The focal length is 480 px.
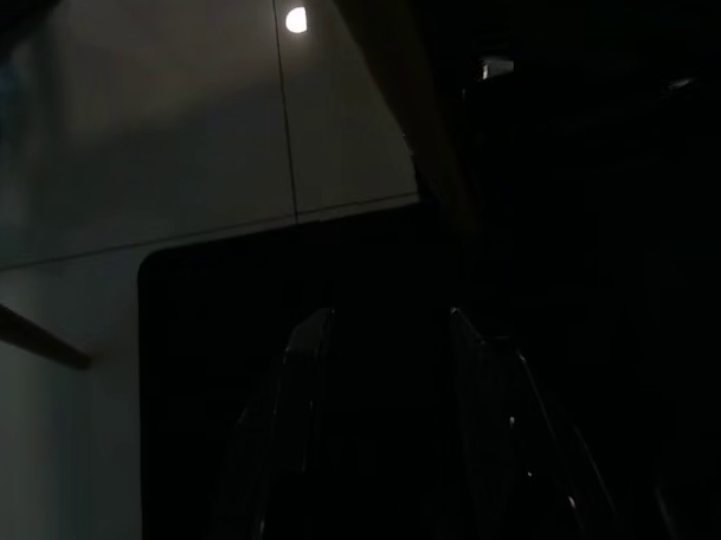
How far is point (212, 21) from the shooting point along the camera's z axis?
0.847m

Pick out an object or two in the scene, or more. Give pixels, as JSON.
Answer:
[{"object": "dark mat", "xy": [214, 339]}]

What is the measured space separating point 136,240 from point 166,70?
0.310 meters

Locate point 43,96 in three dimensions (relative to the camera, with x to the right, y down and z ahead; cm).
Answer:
(-57.1, -31.2, 85.9)

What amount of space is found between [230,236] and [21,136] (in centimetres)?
45.5

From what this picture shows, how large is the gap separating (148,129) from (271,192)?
10.20 inches

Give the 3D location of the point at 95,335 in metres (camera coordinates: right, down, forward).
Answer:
(-0.407, 0.101, 0.735)

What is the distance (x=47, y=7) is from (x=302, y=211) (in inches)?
26.69

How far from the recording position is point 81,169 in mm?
814

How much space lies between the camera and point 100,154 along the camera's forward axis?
2.673 ft

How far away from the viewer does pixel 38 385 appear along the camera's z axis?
72.4cm

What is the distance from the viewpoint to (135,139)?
2.662 feet

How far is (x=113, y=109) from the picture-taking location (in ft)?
2.728

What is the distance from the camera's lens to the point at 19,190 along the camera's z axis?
2.710ft

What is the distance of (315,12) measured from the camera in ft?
2.707
